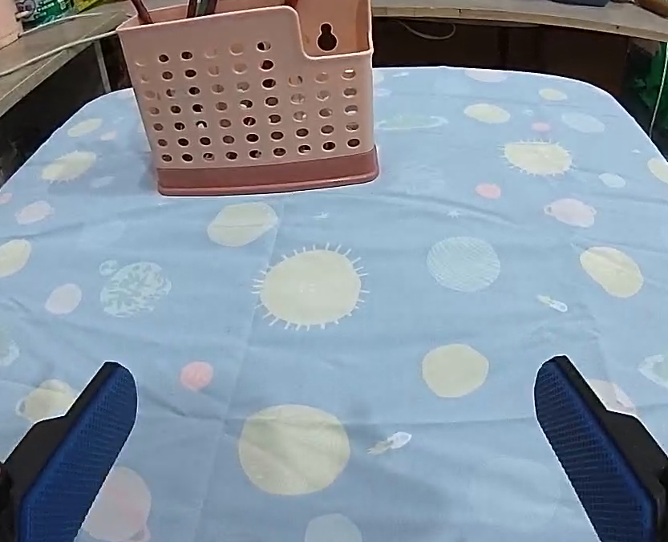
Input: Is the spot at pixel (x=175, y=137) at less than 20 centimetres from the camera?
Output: No
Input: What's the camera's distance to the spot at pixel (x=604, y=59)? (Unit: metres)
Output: Roughly 0.800 metres
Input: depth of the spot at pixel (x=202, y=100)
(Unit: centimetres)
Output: Roughly 33.7 centimetres
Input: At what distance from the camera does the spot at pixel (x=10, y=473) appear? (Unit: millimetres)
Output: Roughly 69 millimetres
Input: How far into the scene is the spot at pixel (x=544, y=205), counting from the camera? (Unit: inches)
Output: Roughly 13.6 inches
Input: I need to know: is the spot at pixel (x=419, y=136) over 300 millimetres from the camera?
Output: Yes
